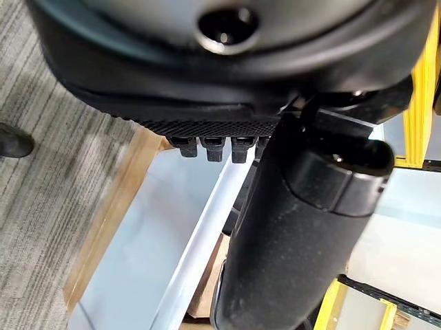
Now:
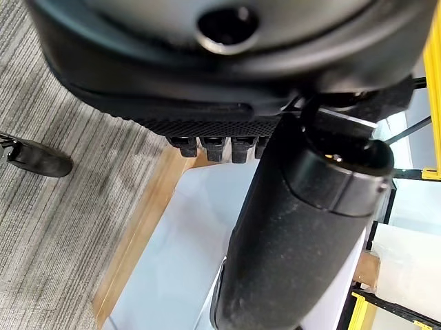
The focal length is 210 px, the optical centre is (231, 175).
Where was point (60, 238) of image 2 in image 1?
[23, 224]
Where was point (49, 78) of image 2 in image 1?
[6, 47]
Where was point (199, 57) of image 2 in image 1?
on the gripper
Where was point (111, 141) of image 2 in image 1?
[76, 120]
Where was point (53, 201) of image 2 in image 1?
[13, 183]
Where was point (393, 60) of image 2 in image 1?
on the gripper
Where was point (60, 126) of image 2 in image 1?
[18, 101]
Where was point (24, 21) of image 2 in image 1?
out of view
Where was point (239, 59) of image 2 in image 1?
on the gripper
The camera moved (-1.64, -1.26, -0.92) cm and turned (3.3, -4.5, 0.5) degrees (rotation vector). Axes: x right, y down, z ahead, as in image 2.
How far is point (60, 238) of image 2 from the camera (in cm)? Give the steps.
Same point in image 1: (23, 224)
Lens distortion: small
With the camera's turn undone = (23, 224) rotated by (-3.3, 4.5, -0.5) degrees = (51, 235)
Disparity in x = 51 - 60 = -9 px, too small to triangulate
Depth by eye ~ 51.5 cm
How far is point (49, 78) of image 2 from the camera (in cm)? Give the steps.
Same point in image 1: (6, 47)
Lens distortion: too large to triangulate
Depth by eye ~ 46.6 cm
